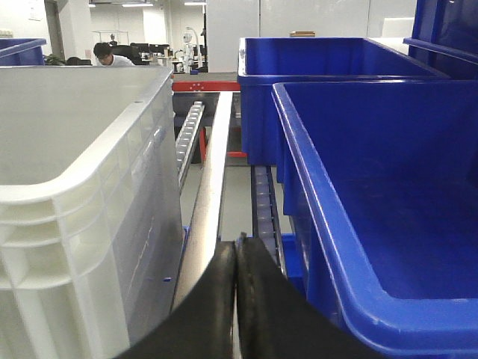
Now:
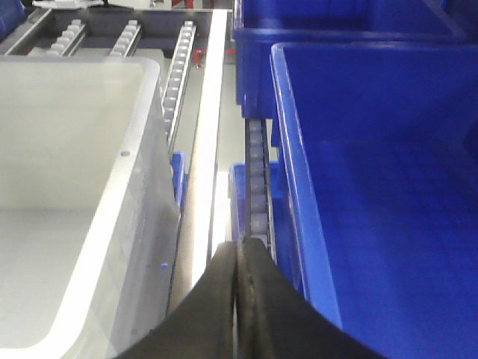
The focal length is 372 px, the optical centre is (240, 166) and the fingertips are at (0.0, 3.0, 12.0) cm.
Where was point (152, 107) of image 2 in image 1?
[164, 87]
